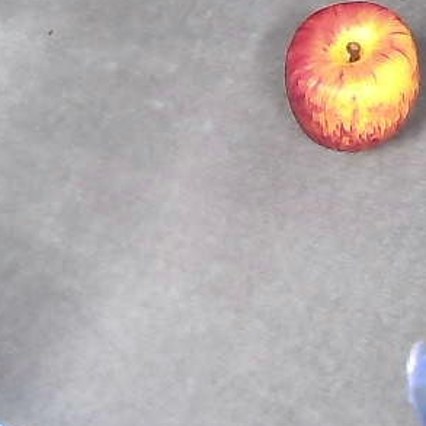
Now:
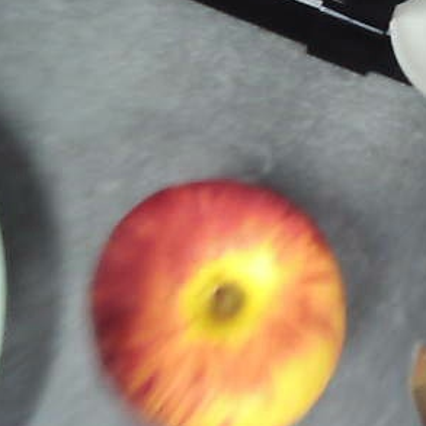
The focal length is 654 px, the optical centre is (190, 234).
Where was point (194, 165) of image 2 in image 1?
hidden
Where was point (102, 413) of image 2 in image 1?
[290, 163]
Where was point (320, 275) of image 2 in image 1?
[400, 31]
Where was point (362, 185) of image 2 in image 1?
out of view
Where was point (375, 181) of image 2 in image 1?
out of view
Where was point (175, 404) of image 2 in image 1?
[329, 93]
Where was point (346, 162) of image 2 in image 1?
out of view
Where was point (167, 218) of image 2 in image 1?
[321, 17]
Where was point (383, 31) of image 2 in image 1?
out of view
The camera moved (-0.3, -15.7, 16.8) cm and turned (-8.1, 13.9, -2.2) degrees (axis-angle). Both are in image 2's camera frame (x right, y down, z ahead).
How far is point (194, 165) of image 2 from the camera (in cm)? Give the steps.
In image 1: hidden, so can't triangulate
Depth by eye ≈ 23.4 cm
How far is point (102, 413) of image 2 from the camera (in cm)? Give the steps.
In image 1: (290, 163)
Lens distortion: small
With the camera's turn undone = (290, 163) rotated by (8.1, -13.9, 2.2) degrees = (135, 69)
Parallax in y = 69 - 413 = -344 px
Pixels from centre = 69 - 234 = -165 px
Depth = (focal length * move down - pixels from centre * move ahead) / parallax = (654 * (-15.7) - (-165) * 16.8) / (-344) = (-10267.8 - (-2772)) / (-344) = -7495.8 / (-344) = 21.8 cm
